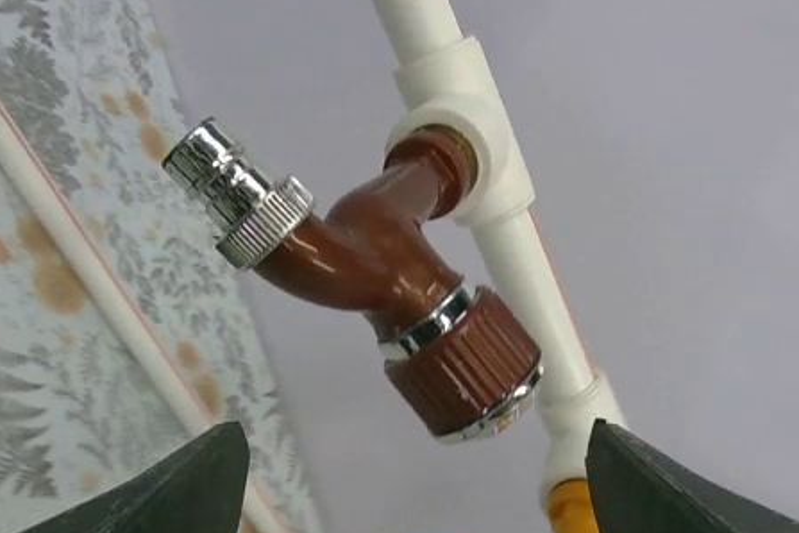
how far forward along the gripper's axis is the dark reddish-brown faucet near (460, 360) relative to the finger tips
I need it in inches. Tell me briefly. 1 inch in the pointing direction.
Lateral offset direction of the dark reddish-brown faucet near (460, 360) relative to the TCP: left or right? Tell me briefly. Easy: right.
